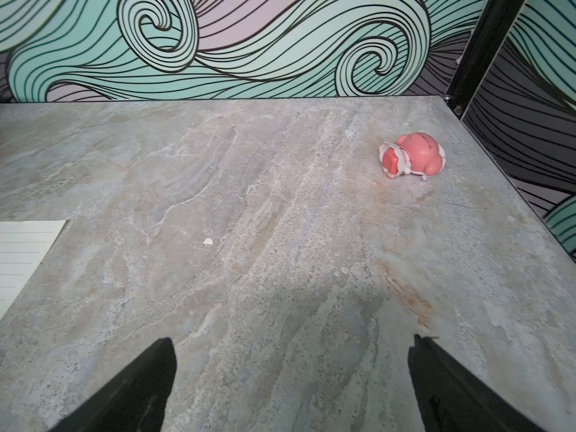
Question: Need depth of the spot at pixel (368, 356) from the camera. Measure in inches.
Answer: 6.6

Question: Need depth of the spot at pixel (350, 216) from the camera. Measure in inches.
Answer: 9.4

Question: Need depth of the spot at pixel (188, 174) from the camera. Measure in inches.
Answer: 10.7

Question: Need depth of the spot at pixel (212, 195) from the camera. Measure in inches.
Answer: 10.0

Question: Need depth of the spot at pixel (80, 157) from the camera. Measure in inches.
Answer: 11.3

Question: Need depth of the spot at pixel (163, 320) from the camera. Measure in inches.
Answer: 7.0

